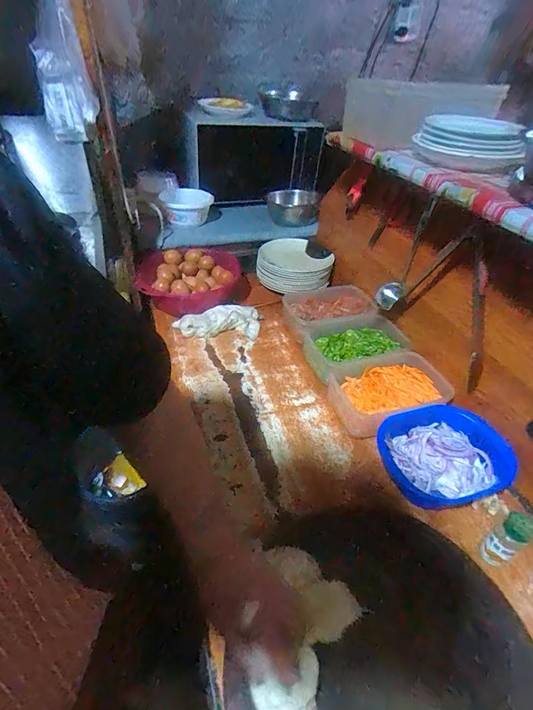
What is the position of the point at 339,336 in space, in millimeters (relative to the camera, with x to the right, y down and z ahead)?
(181, -46, 904)

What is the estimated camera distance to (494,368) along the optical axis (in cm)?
65.1

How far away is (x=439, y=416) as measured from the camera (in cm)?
70.5

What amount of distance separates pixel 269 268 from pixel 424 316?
48.1 cm

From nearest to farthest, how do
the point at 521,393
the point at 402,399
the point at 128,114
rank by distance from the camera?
1. the point at 521,393
2. the point at 402,399
3. the point at 128,114

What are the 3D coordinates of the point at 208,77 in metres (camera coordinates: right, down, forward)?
(-0.181, -0.869, 1.145)

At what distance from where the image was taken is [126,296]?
812 millimetres

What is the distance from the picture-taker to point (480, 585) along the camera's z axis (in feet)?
1.599

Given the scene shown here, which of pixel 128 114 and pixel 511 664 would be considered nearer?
pixel 511 664

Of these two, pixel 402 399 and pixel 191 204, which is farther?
pixel 191 204

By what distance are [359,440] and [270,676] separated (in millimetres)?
407

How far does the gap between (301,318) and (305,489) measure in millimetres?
420

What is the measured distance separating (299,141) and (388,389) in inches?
36.65

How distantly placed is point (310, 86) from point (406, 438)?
3.859ft

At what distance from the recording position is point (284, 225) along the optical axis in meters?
1.215

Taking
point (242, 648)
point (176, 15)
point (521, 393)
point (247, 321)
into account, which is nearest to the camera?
point (242, 648)

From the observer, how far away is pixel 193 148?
123.5 cm

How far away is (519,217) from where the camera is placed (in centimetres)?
44.1

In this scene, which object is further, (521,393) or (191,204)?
(191,204)

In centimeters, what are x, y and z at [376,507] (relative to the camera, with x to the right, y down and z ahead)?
(18.0, 25.2, 60.1)

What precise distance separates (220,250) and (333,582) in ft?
3.037

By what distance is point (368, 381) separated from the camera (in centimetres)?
78.3

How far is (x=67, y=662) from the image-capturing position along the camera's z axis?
0.798 ft
